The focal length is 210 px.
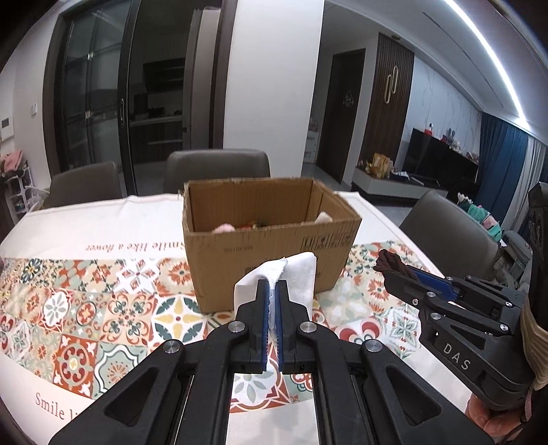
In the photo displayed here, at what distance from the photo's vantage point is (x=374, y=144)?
2320 mm

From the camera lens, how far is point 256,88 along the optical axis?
112.7 cm

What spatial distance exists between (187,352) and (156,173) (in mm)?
3170

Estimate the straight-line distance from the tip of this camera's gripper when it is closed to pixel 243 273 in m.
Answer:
0.134

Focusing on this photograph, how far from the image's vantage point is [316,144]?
3466 mm

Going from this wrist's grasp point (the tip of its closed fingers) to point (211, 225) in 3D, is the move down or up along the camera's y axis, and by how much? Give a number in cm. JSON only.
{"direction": "up", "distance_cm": 4.9}

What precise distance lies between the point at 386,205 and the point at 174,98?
368.1 centimetres

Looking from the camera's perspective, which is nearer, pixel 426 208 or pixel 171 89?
pixel 426 208

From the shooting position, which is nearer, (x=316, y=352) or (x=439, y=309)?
(x=316, y=352)

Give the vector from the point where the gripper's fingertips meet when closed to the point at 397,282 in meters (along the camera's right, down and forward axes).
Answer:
(0.098, 0.003, 0.008)

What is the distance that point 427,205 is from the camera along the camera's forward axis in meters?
0.578

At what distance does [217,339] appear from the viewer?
0.068 meters

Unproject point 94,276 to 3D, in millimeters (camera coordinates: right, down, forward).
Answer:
(-357, 87, 305)

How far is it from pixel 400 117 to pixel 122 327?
10.485 feet

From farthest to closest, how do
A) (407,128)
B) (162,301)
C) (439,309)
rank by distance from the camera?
1. (407,128)
2. (162,301)
3. (439,309)

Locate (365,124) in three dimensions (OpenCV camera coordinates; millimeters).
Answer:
(1182, -1369, 2204)

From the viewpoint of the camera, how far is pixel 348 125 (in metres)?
2.589

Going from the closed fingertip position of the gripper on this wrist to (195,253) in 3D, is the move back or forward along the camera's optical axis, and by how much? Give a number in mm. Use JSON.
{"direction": "forward", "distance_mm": 88}

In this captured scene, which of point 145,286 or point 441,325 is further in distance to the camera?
point 145,286

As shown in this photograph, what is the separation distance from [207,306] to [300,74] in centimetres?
146.6

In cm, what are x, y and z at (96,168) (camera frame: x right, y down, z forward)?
(-62.5, -23.1, 53.4)

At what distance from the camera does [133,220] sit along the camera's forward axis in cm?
47.3

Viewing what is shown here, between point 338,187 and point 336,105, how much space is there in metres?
1.386

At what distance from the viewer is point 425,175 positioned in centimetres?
262.8

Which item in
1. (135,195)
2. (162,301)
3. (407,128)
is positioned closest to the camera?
(162,301)

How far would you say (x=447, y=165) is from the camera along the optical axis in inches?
100.43
